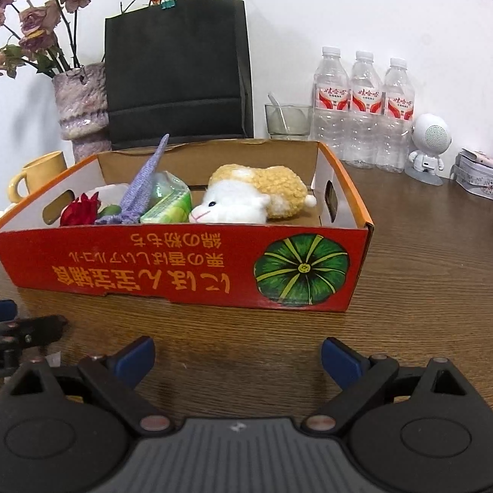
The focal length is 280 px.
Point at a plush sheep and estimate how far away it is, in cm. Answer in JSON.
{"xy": [288, 192], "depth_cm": 26.9}
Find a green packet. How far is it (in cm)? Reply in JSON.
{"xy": [174, 208], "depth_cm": 22.8}
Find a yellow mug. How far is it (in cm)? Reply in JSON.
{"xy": [39, 171], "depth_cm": 40.8}
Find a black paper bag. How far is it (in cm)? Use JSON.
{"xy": [178, 67], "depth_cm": 35.8}
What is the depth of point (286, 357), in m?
0.169
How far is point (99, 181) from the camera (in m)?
0.376
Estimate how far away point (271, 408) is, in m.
0.143
